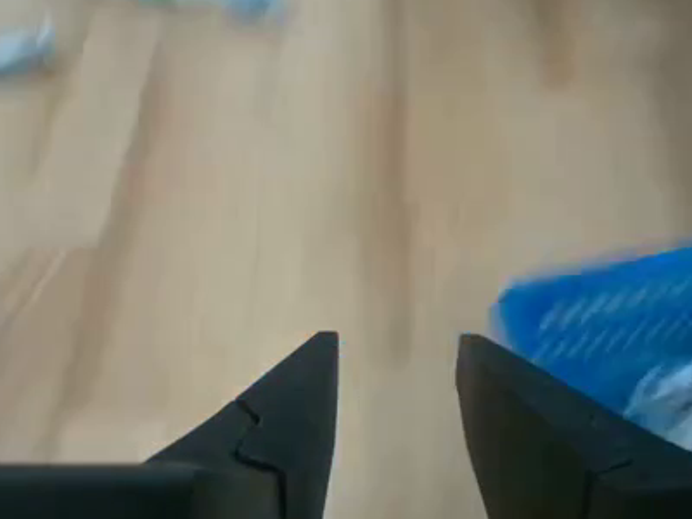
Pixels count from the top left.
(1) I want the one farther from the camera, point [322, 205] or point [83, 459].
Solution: point [322, 205]
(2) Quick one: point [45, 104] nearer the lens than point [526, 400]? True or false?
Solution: false
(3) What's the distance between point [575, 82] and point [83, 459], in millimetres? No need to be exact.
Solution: 271
